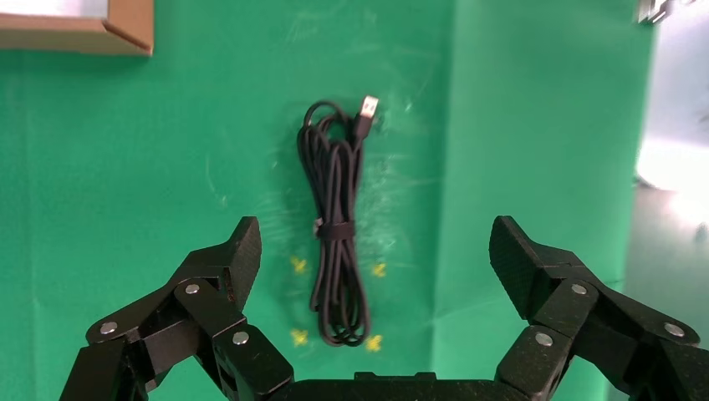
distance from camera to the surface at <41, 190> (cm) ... 28.3
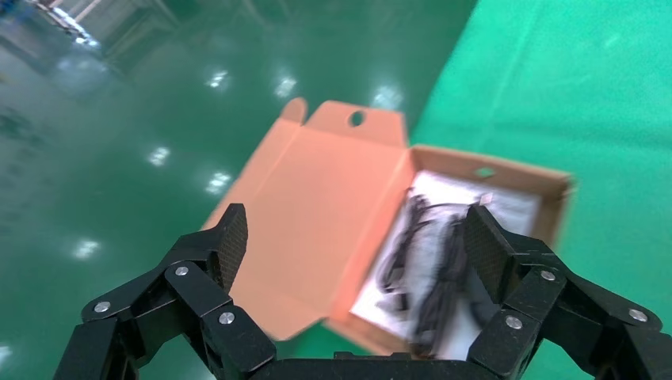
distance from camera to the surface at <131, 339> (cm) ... 9.4
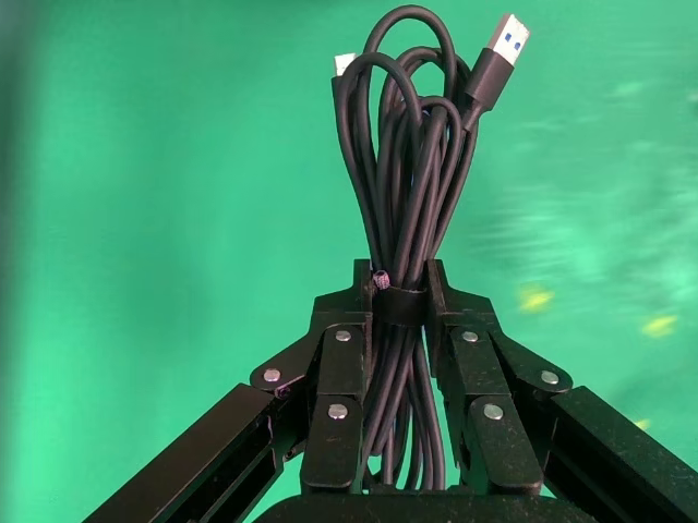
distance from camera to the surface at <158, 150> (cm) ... 30.6
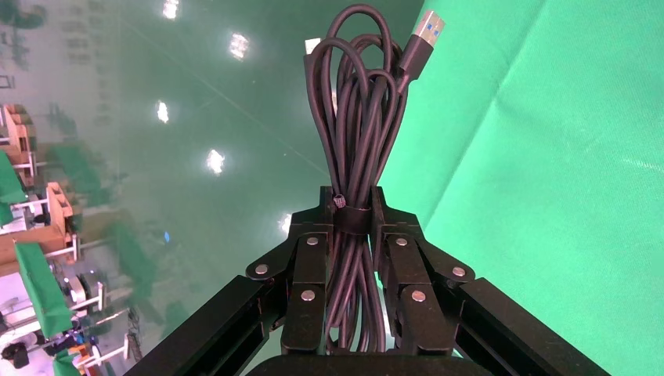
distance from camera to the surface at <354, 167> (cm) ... 14.9
